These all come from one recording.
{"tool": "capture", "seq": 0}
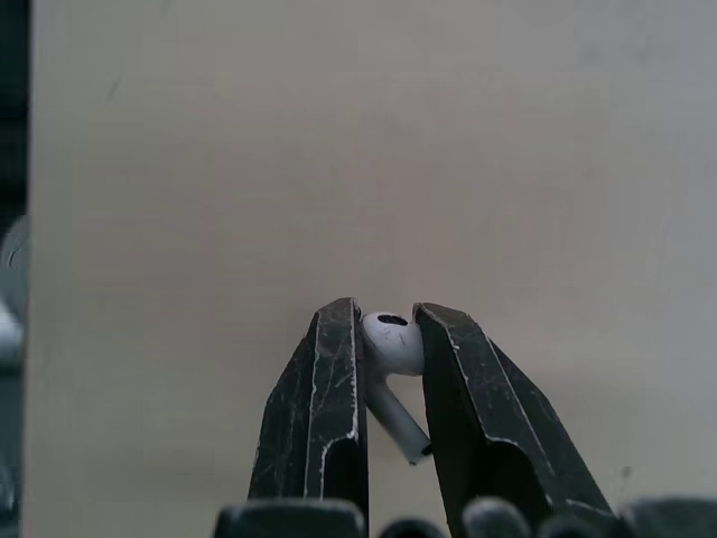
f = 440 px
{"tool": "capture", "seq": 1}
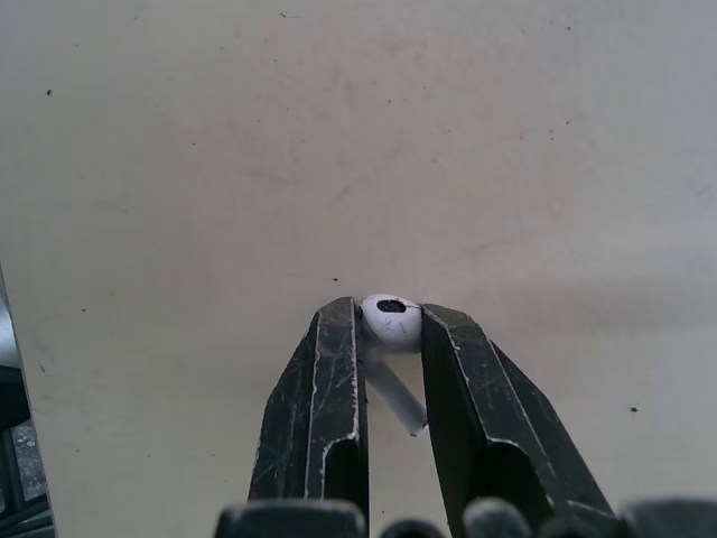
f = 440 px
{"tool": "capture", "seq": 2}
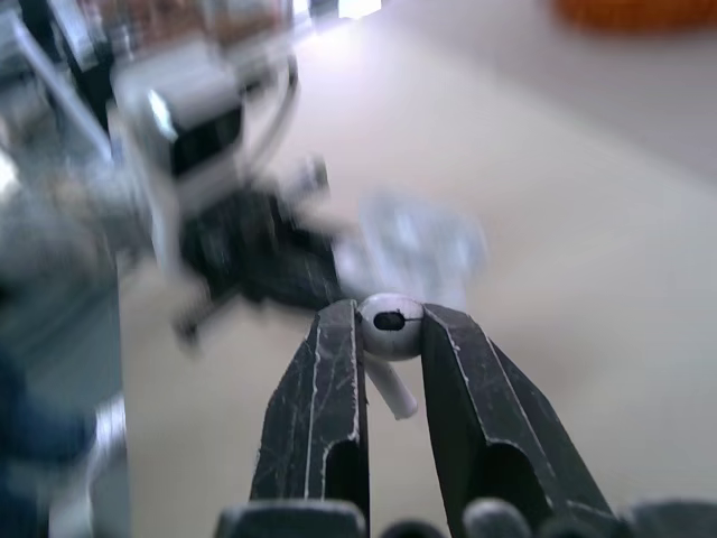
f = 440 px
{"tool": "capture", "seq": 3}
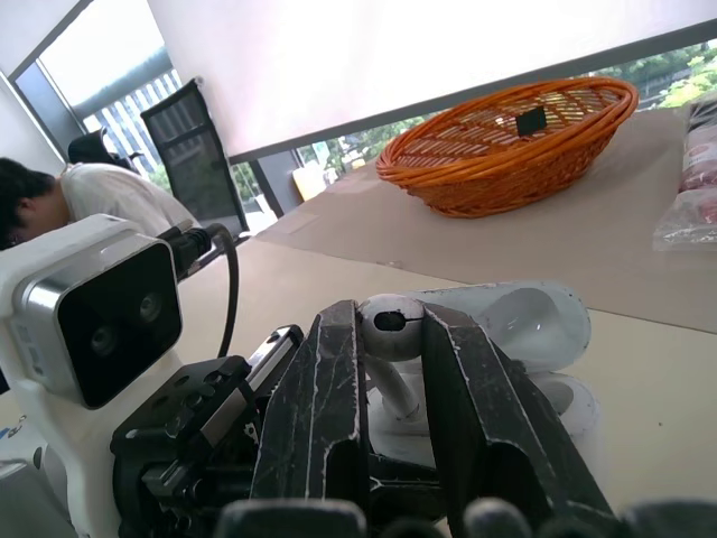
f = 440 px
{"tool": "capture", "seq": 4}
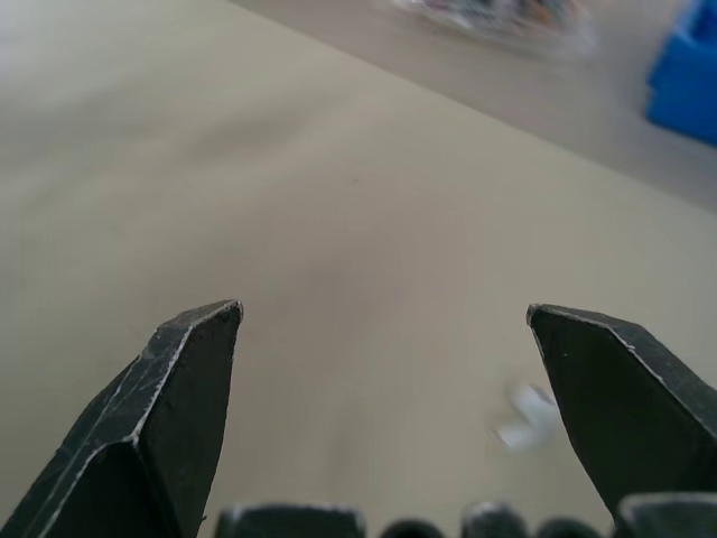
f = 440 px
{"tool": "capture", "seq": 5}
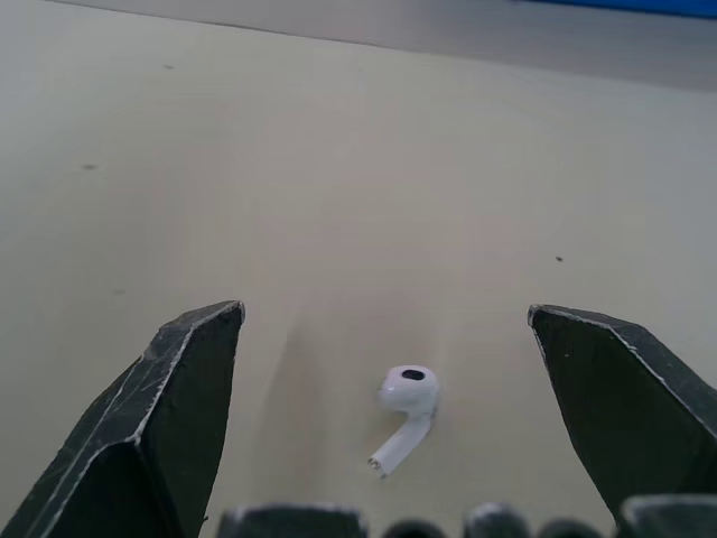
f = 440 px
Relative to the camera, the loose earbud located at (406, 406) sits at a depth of 0.117 metres.
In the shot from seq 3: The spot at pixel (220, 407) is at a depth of 0.132 metres.
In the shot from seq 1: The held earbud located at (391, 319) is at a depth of 0.093 metres.
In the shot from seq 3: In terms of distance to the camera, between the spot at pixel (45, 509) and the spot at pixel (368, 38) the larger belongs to the spot at pixel (368, 38).
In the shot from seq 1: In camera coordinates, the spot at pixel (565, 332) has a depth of 0.097 metres.
